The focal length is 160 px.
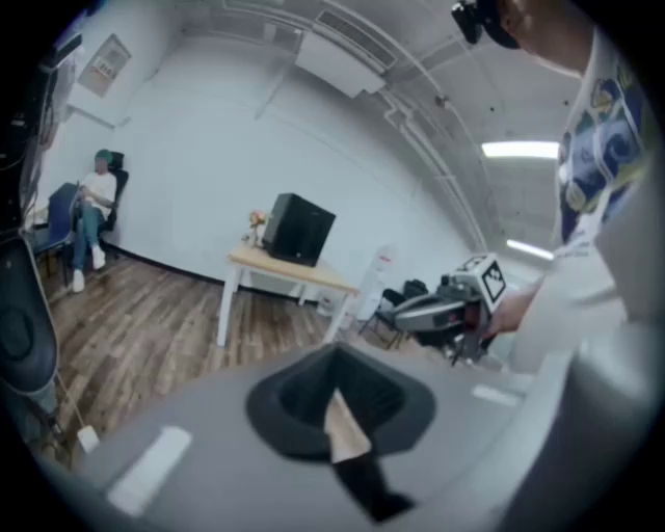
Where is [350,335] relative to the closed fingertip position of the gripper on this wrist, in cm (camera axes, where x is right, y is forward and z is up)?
(21.9, 183.3, -84.3)

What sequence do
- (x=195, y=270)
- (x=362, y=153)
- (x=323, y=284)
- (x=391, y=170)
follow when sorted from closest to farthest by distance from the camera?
(x=323, y=284) < (x=195, y=270) < (x=362, y=153) < (x=391, y=170)

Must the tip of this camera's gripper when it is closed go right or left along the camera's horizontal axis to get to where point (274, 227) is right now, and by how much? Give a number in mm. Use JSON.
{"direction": "left", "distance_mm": 438}

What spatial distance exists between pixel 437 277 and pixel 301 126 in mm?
4312

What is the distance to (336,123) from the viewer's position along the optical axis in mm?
1630

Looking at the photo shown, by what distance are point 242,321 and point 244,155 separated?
1765mm

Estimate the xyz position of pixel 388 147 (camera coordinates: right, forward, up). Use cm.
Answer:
(85.7, 203.1, 187.4)

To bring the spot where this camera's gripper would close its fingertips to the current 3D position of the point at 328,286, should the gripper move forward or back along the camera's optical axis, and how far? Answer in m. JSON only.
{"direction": "forward", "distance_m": 1.053}

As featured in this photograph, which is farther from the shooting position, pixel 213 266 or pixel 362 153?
pixel 362 153

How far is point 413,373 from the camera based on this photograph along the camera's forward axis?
0.06 m

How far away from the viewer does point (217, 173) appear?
4.338 ft

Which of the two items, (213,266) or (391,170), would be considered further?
(391,170)

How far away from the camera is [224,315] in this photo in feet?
3.06

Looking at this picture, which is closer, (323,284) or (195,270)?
(323,284)

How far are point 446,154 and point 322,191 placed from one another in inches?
79.67

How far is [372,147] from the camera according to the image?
6.355 feet

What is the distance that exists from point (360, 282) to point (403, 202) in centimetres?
158.0

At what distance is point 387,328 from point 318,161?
106.30 inches

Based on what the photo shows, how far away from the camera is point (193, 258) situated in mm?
1476

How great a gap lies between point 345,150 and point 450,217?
305.8 centimetres

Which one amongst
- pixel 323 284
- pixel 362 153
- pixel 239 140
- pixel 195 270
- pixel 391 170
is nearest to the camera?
pixel 323 284

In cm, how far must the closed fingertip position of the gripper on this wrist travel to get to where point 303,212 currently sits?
110.3

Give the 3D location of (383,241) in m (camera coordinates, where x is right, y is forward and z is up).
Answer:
(0.843, 2.523, 0.417)

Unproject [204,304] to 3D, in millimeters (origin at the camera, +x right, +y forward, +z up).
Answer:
(-1274, 1270, -380)

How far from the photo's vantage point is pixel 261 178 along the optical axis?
154.0 centimetres

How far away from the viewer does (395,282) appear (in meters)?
2.94

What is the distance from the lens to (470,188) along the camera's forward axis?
7.551 ft
